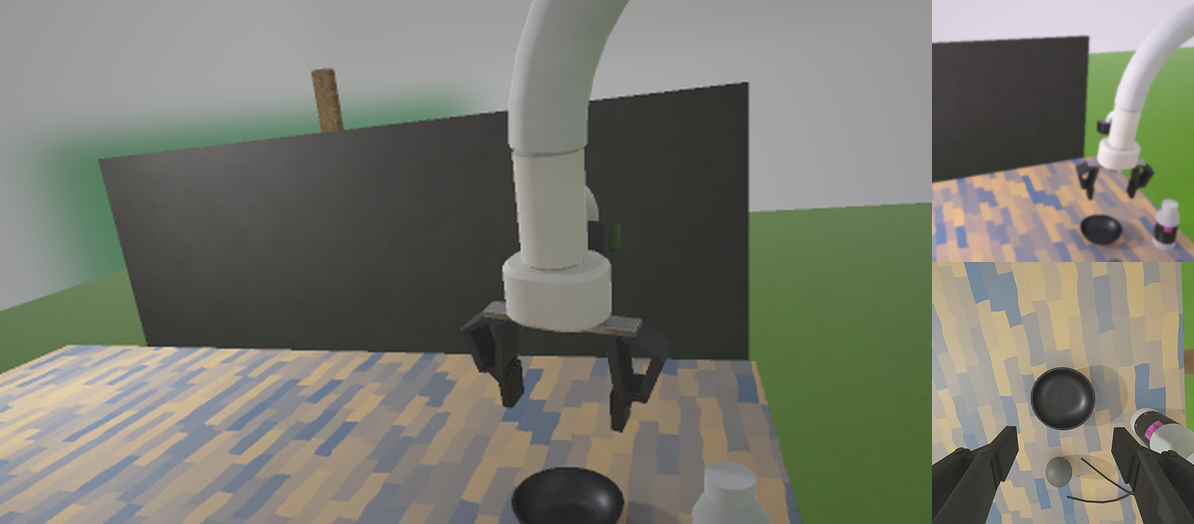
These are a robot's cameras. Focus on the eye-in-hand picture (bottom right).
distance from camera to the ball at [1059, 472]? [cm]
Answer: about 20.9 cm
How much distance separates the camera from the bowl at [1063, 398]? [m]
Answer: about 0.223 m
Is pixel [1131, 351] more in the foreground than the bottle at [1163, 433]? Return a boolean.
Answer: false
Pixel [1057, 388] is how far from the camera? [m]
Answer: about 0.220 m
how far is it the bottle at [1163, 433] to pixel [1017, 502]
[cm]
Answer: about 28.1 cm
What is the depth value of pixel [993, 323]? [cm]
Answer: about 21.3 cm
